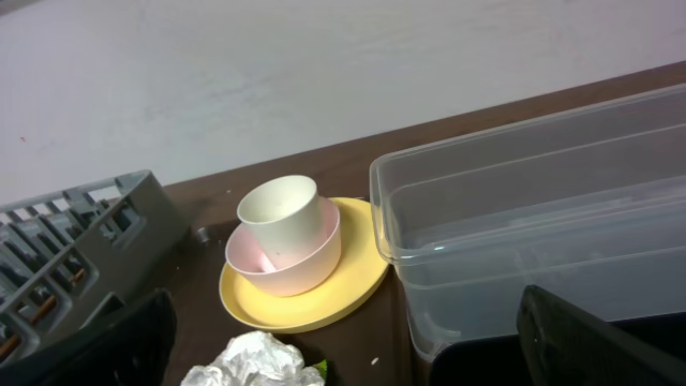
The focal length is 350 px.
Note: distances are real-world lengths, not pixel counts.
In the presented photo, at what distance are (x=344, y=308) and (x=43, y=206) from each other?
523mm

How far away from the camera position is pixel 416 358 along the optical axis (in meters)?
0.250

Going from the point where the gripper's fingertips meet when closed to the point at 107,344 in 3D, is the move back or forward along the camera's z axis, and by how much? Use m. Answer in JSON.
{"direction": "back", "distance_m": 0.025}

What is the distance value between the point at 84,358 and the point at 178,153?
65.9 centimetres

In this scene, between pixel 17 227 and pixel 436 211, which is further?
pixel 17 227

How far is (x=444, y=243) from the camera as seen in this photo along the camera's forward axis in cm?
19.9

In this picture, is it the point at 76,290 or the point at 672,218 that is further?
the point at 76,290

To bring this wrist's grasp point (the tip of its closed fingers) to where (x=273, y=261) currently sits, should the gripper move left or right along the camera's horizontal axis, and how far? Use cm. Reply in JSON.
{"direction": "left", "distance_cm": 6.1}

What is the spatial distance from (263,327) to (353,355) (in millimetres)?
85

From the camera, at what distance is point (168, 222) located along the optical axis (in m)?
0.485

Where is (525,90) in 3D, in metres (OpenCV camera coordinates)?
(0.303, -0.165, 0.564)

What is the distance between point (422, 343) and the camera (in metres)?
0.253

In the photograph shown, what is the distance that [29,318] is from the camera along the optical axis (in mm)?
303

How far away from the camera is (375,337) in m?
0.274

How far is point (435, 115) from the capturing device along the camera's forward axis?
1.947ft

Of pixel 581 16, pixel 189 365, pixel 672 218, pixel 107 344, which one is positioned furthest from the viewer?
pixel 581 16

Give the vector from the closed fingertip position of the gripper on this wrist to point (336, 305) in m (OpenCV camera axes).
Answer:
(-0.003, 0.066, 0.216)

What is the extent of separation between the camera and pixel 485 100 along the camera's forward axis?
57.6 cm

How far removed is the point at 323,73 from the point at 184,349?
1.429 feet

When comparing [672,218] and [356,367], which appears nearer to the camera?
[672,218]

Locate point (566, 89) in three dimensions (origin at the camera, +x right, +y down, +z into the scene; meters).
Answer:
(0.366, -0.165, 0.557)

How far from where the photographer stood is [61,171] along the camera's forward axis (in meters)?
0.695

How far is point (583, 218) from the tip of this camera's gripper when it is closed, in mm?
161

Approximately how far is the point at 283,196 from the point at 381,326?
0.155m

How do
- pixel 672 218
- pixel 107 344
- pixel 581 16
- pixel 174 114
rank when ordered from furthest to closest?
pixel 174 114 > pixel 581 16 > pixel 672 218 > pixel 107 344

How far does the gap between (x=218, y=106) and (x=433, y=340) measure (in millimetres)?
522

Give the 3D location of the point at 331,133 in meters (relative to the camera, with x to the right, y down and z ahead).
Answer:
(-0.014, -0.104, 0.622)
